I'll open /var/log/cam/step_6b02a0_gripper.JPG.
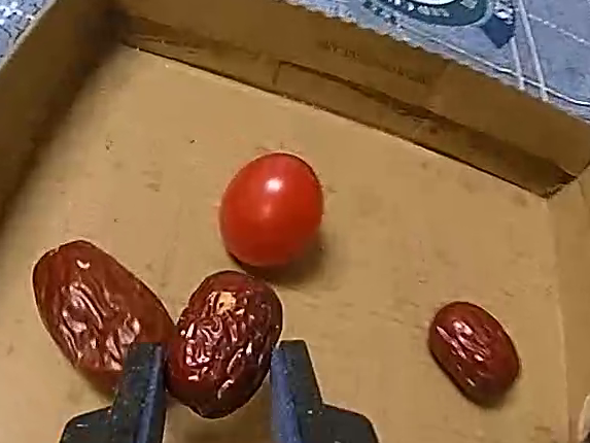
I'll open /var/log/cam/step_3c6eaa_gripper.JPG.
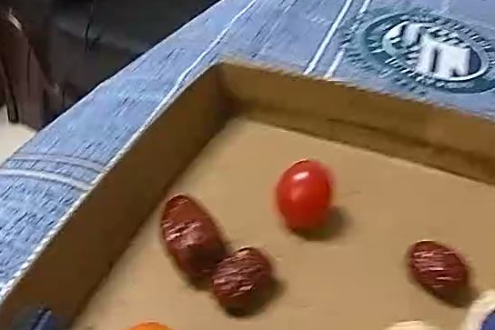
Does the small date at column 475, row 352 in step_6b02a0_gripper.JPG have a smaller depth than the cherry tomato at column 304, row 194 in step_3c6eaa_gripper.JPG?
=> Yes
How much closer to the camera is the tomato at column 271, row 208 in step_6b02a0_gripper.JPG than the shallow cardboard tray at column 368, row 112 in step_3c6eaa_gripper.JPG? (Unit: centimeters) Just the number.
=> 14.2
